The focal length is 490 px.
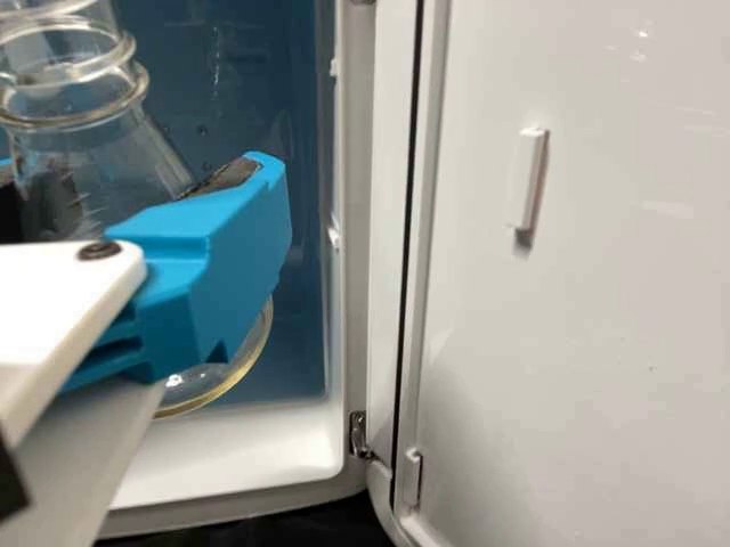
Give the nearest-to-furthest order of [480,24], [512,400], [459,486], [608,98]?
[608,98] < [480,24] < [512,400] < [459,486]

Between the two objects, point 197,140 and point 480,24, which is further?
point 197,140

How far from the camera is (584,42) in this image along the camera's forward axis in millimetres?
145

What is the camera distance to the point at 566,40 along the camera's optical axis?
149mm

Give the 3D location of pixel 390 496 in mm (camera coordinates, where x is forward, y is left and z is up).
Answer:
(296, -18, -131)

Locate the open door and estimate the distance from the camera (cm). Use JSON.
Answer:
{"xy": [548, 286], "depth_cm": 17.5}

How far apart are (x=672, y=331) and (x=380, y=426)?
18.0cm

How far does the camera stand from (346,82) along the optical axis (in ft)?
0.751

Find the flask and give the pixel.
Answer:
[80,103]

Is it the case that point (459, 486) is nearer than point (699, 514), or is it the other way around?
point (699, 514)

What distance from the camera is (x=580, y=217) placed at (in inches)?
6.25

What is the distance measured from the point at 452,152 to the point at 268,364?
29.3 cm

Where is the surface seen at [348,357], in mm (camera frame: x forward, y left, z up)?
(294, 7, -49)

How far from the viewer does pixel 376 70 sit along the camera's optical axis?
0.720 feet

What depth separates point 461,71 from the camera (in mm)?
184

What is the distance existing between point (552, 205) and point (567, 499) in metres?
0.112

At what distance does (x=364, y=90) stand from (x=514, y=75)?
8.3cm

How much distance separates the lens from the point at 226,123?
42.7cm

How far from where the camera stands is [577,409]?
0.177m
